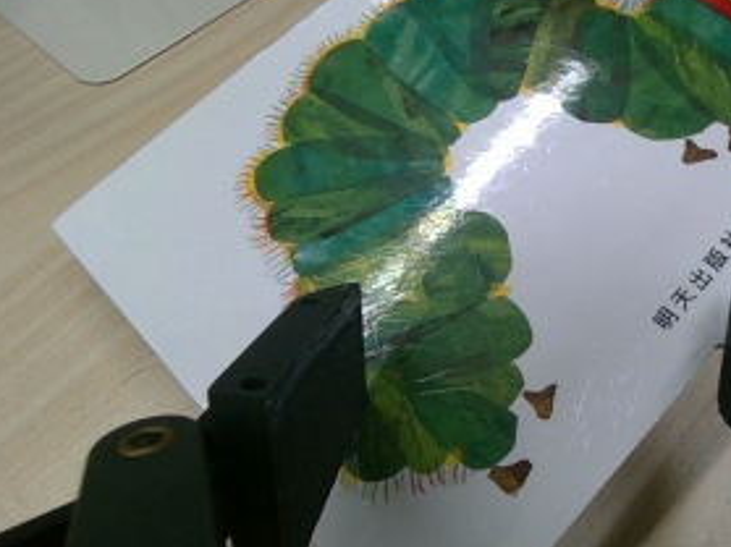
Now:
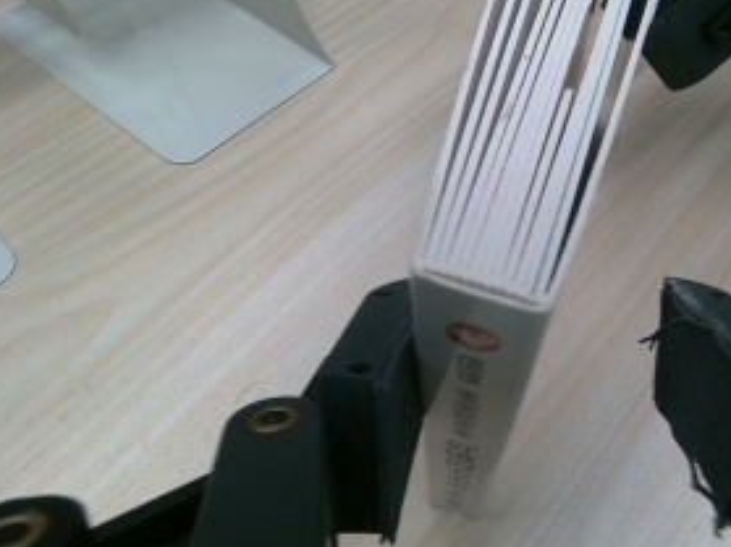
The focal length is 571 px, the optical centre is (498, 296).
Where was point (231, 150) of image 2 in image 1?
[161, 65]
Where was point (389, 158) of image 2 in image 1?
hidden
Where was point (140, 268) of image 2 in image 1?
[21, 214]
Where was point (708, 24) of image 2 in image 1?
moved
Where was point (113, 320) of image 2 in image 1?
out of view
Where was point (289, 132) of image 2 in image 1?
[236, 41]
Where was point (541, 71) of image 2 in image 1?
out of view
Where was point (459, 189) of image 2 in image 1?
moved
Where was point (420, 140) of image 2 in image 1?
hidden
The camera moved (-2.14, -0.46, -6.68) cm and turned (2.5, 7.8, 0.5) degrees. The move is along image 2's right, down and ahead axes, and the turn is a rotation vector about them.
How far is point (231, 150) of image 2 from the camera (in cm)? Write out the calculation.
Same point in image 1: (161, 65)
Lens distortion: small
Corrected for the turn = (161, 65) rotated by (-2.5, -7.8, -0.5) degrees = (51, 76)
Parallax in x = 51 - 231 = -180 px
Pixels from centre = 51 - 498 = -447 px
Depth = (focal length * move right - pixels from centre * move ahead) / parallax = (571 * (-2.14) - (-447) * (-6.68)) / (-180) = (-1221.94 - 2985.96) / (-180) = -4207.9 / (-180) = 23.4 cm
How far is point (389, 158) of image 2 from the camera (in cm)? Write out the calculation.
Same point in image 1: hidden, so can't triangulate
Depth by eye ≈ 23.9 cm
